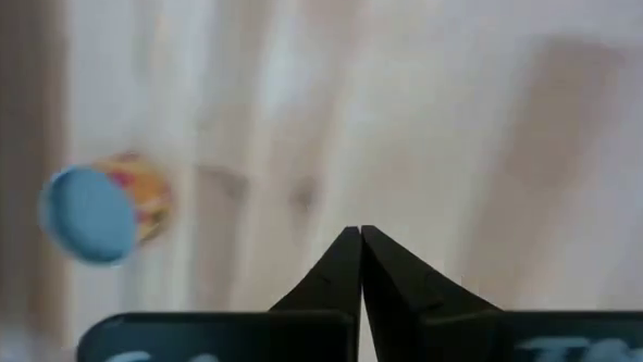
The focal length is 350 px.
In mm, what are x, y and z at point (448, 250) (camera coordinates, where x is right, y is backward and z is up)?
(75, -207, -41)

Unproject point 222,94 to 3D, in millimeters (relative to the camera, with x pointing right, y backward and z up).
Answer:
(-59, -208, 51)

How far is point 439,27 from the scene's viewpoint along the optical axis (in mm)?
176

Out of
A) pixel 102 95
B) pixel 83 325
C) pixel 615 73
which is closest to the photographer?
pixel 615 73

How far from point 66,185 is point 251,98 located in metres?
0.122

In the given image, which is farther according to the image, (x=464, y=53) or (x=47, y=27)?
(x=47, y=27)

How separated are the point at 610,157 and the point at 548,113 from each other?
0.039 metres

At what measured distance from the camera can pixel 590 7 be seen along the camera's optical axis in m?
0.161

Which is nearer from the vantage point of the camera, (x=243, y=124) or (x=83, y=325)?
(x=243, y=124)

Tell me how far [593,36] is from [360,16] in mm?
112

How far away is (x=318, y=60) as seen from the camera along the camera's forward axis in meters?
0.192

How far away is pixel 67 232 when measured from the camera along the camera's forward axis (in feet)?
0.721

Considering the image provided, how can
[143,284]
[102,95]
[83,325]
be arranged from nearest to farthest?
[102,95]
[143,284]
[83,325]

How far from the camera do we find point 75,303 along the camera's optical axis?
10.97 inches

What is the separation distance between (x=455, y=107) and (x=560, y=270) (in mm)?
112

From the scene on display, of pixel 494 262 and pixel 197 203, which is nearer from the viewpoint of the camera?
pixel 494 262

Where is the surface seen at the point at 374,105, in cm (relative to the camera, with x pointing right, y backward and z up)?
(2.9, -19.3, 4.1)

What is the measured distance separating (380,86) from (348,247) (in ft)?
0.409

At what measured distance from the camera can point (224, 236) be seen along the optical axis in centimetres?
23.5

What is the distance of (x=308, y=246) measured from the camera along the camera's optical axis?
8.84 inches

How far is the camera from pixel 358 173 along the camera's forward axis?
205mm

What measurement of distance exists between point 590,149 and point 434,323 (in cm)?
17.8

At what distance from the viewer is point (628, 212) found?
182 millimetres
